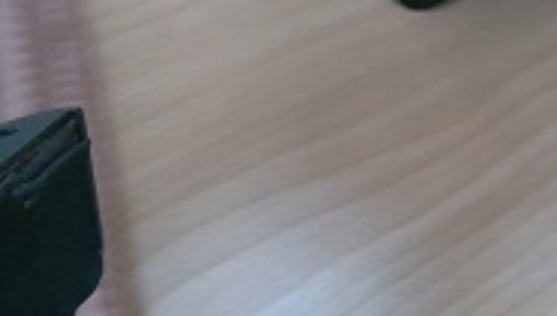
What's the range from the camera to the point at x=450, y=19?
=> 0.237 meters
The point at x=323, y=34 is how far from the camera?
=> 0.239 meters
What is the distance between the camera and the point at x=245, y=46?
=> 0.240 meters
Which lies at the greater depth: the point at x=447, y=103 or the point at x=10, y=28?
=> the point at x=10, y=28
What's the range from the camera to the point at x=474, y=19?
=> 0.236 meters
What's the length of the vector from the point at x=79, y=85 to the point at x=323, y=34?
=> 0.087 meters
